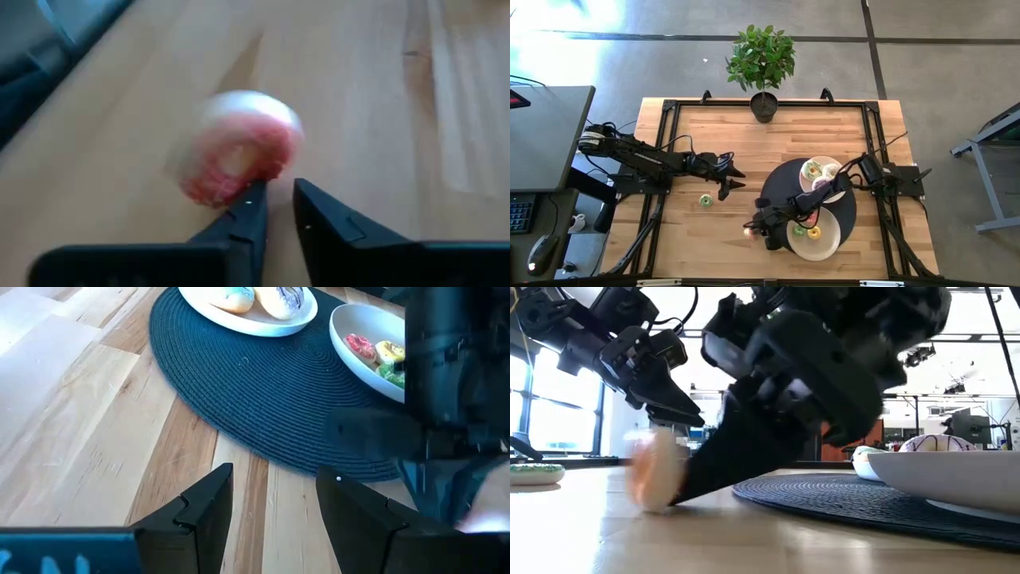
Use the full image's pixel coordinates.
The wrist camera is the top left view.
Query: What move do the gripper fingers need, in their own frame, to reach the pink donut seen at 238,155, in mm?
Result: Left: 18 millimetres, then up: 19 millimetres, then back: 9 millimetres.
